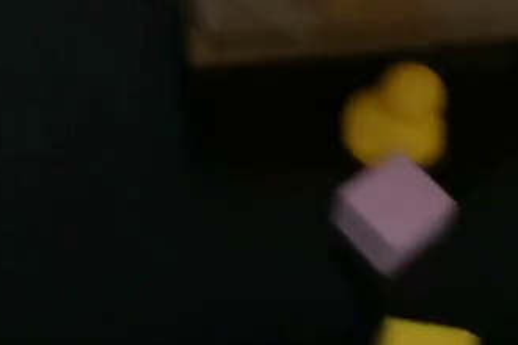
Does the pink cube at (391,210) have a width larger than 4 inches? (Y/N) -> N
